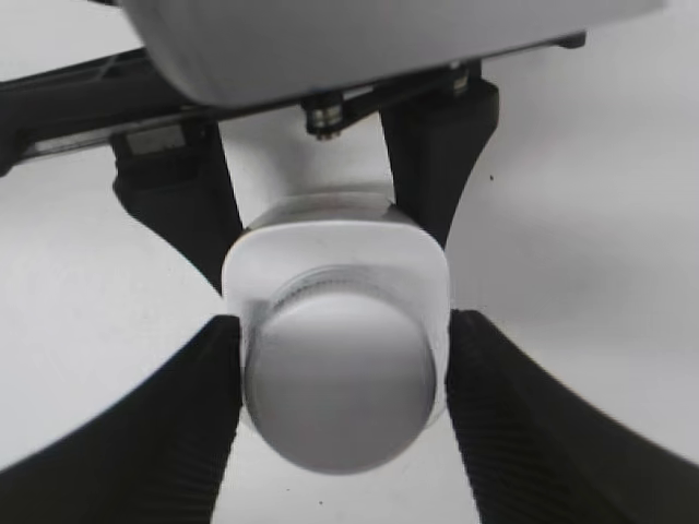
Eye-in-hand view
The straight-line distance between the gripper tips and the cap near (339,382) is 1.6cm.
